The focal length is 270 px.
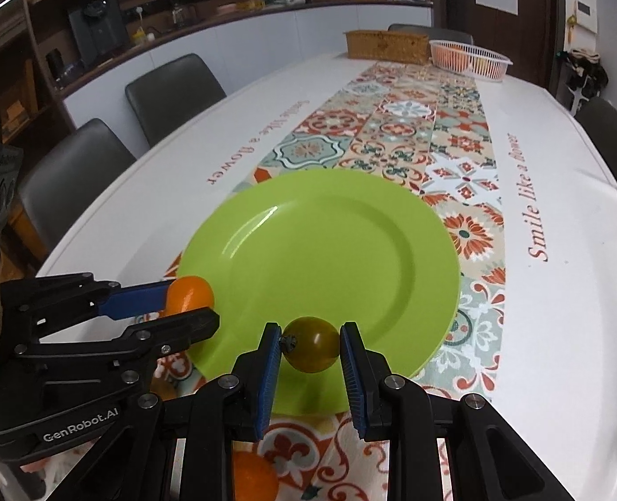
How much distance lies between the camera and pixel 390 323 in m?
0.17

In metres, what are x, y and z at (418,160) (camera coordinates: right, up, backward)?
(0.130, 0.107, -0.293)

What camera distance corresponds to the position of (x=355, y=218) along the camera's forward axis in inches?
9.22

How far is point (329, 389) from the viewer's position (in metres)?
0.14

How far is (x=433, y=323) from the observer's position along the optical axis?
0.15 metres

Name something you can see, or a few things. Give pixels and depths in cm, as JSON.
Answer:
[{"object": "small olive-green tomato", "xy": [310, 344], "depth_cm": 10.7}, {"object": "orange", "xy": [192, 293], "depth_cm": 14.5}]

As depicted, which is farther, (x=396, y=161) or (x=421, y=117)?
(x=421, y=117)

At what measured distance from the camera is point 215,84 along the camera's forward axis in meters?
0.92

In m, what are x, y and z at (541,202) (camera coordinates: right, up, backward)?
(0.267, 0.057, -0.226)

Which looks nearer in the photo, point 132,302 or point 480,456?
point 480,456

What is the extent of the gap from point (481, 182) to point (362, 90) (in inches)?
13.59

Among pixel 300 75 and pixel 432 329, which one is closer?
pixel 432 329

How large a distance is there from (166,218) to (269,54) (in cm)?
147.1

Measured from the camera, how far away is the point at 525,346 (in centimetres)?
14.3

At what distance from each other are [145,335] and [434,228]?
20.4 centimetres

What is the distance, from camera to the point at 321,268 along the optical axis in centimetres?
20.9

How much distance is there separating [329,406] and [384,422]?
79 millimetres

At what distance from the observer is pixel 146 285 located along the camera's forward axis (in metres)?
0.14
